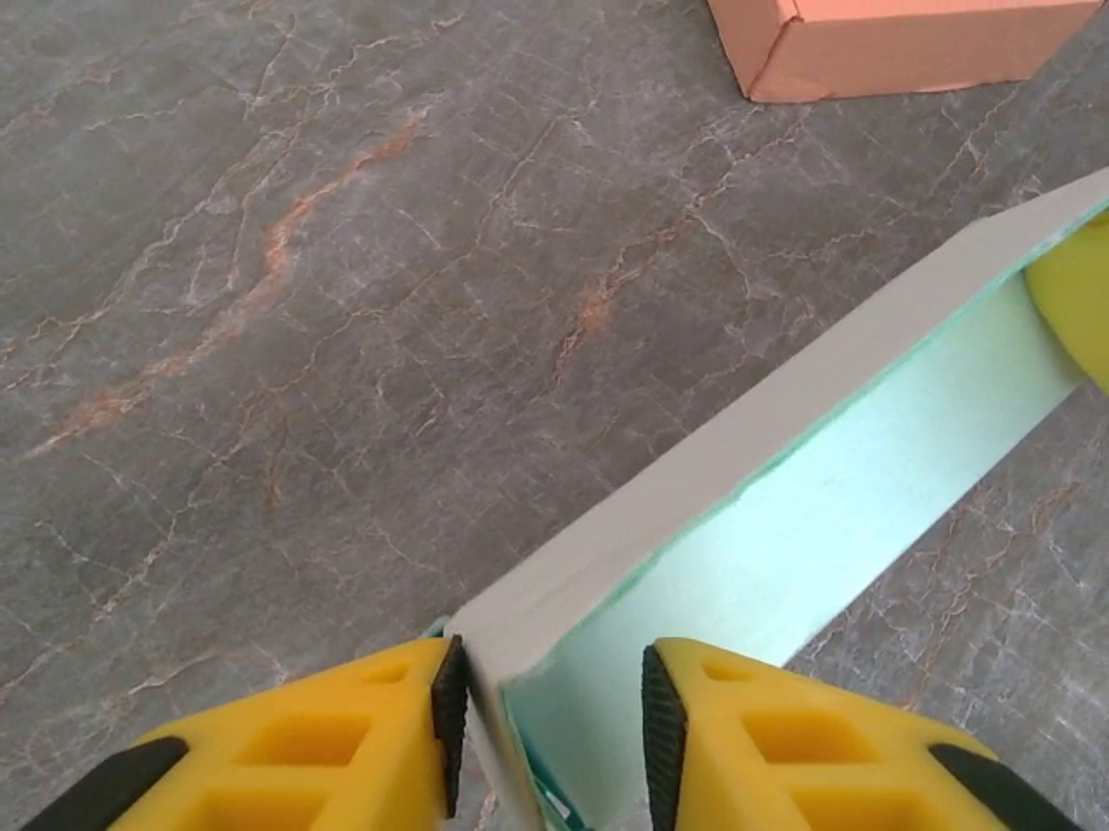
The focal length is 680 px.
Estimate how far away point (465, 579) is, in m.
0.212
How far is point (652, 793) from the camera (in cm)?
9.1
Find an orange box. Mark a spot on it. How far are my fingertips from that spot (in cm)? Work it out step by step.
Where the fingertips would meet: pixel (554, 669), depth ≈ 9.4 cm
Orange box: pixel (901, 44), depth ≈ 27.6 cm
Forward = object depth − fingertip depth = 27.6 − 9.4 = 18.2 cm
Right of the fingertips ≈ 14.4 cm
Down from the fingertips ≈ -18.7 cm
Distance = √(forward² + right² + down²) = √(18.2² + 14.4² + (-18.7)²) = 29.8 cm
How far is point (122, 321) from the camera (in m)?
0.222
